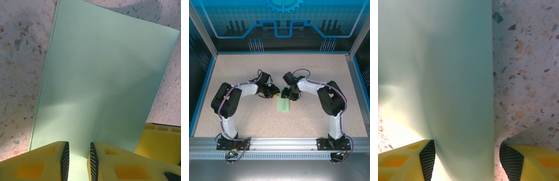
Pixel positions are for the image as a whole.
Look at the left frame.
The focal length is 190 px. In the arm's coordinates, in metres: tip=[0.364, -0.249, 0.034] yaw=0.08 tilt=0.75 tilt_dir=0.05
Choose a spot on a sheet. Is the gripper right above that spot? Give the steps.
Sheet: at (106, 70)
Where the gripper would land: (53, 127)
Offset right in the image ≈ 0.037 m
Offset up in the image ≈ 0.025 m
Image right, in the arm's axes = (cos(yaw), sin(yaw)) = (cos(0.08), sin(0.08)) = (0.997, 0.080)
Image up, in the arm's axes = (-sin(yaw), cos(yaw)) = (-0.080, 0.997)
Move = offset right * image right + offset up * image up = 0.037 * (0.997, 0.080) + 0.025 * (-0.080, 0.997) = (0.035, 0.028) m
Target = tip + move = (0.364, -0.249) + (0.035, 0.028) = (0.399, -0.221) m
Length of the move = sqrt(0.035^2 + 0.028^2) = 0.045 m
Lined up (within 0.02 m)? 0.045 >= 0.02, so no
